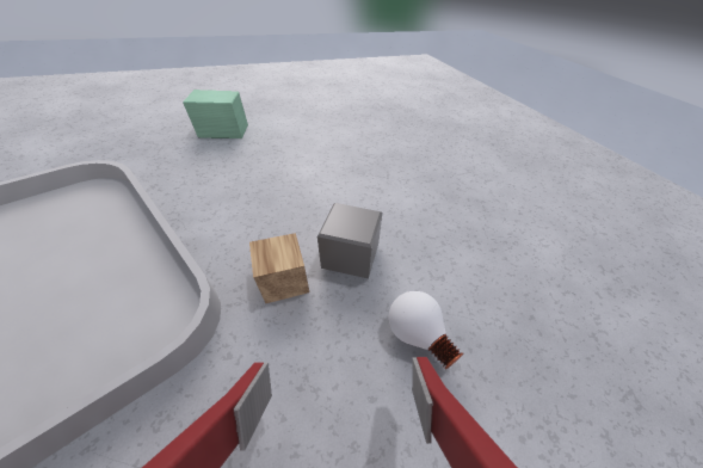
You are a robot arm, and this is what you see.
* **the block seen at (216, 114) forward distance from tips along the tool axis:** 18.7 centimetres.
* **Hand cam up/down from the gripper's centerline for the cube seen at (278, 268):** Up.
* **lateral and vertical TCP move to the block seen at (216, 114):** 12.9 centimetres to the left, 15.0 centimetres up.
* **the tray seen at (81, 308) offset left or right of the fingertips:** 14.1 centimetres to the left.
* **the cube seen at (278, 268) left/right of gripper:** Left.
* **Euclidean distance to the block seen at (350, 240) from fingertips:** 7.2 centimetres.
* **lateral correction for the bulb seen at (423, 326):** Right.
